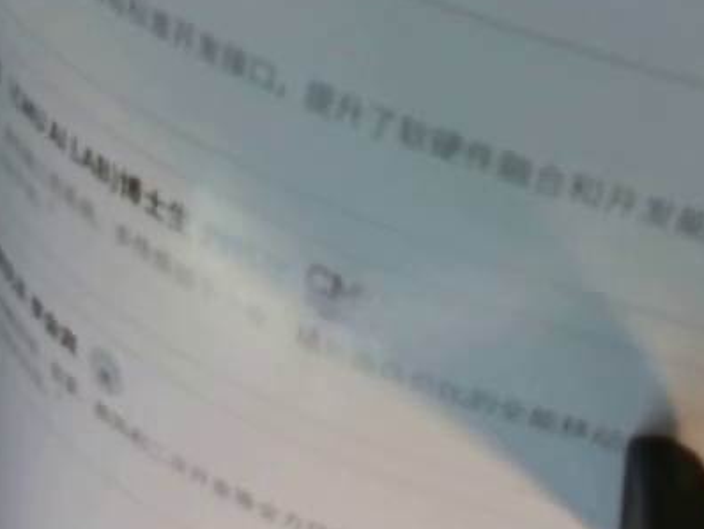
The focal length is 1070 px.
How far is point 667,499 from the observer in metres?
0.097

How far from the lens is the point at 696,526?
92 mm

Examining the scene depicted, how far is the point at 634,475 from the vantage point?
4.14 inches

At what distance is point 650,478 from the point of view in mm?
102

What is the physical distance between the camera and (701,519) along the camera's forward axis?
0.094 metres

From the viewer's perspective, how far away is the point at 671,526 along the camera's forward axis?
0.092 m

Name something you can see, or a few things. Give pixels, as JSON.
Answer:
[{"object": "page", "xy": [430, 101]}]
